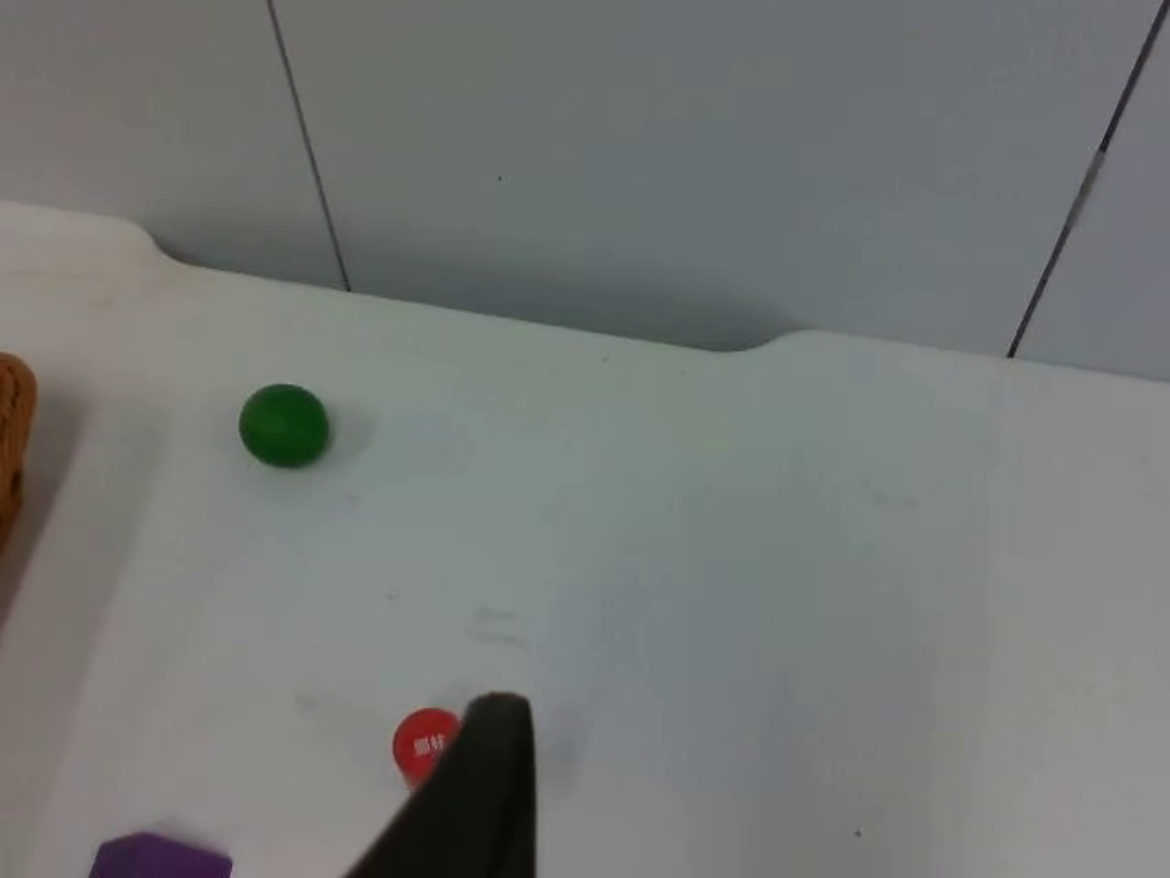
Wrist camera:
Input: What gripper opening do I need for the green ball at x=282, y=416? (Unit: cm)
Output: Approximately 4.4 cm.
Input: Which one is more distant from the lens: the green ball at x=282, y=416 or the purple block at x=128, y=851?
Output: The green ball.
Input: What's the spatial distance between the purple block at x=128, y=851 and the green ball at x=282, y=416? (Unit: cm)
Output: Approximately 21.8 cm.
